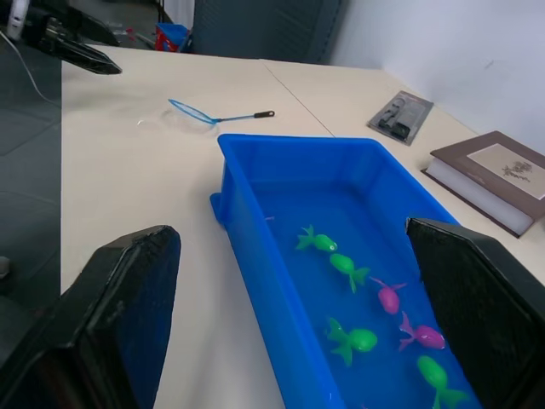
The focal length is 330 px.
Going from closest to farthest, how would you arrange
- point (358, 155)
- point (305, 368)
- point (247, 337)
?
point (305, 368), point (247, 337), point (358, 155)

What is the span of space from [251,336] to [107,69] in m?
0.376

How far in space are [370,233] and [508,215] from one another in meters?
0.248

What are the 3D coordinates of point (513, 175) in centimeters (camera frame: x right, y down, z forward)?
(38.5, -4.3, 52.8)

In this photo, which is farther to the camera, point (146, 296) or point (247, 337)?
point (247, 337)

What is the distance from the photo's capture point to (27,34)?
359 mm

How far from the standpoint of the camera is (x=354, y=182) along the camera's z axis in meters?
0.389

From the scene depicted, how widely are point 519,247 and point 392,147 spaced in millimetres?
237

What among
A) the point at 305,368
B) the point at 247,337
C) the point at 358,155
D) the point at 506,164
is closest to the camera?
the point at 305,368

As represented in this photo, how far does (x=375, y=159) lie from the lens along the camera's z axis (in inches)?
14.49

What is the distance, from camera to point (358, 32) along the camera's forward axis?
3.150 feet

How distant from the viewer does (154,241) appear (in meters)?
0.080

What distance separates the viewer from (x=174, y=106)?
18.88 inches

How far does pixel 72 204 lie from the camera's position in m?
0.316

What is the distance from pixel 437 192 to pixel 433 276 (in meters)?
0.462

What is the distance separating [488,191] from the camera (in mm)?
470

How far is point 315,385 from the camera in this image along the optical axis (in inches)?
6.62

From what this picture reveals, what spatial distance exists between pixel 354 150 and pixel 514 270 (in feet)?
1.009

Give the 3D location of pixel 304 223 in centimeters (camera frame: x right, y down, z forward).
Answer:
(3.2, 2.2, 34.3)

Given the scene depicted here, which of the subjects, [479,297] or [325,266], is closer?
[479,297]

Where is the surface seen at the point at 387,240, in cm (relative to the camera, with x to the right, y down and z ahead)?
(12.1, 4.1, 35.0)

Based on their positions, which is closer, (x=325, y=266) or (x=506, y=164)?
(x=325, y=266)

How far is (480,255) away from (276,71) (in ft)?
2.284
